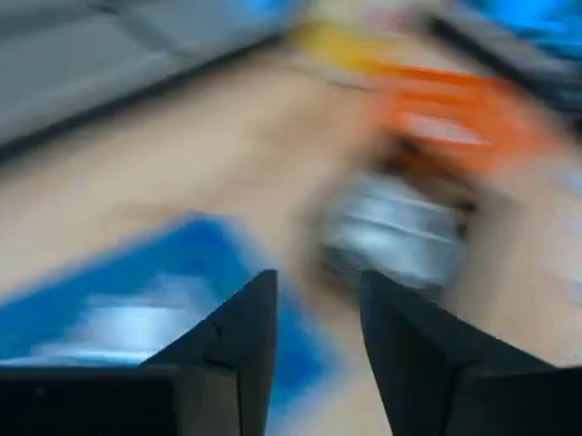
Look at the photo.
The vector from the surface at (484, 128) to the surface at (164, 314) has a length of 16.3 in.
In terms of distance to the camera, between the surface at (164, 314) and the surface at (171, 151) the larger belongs to the surface at (171, 151).
Between the surface at (456, 132) and the surface at (230, 139), the one more in the foreground is the surface at (230, 139).
Of the surface at (205, 269) and the surface at (484, 128), the lower depth value goes to the surface at (205, 269).
From where the picture was taken, the surface at (101, 334) is about 8.0 in away.
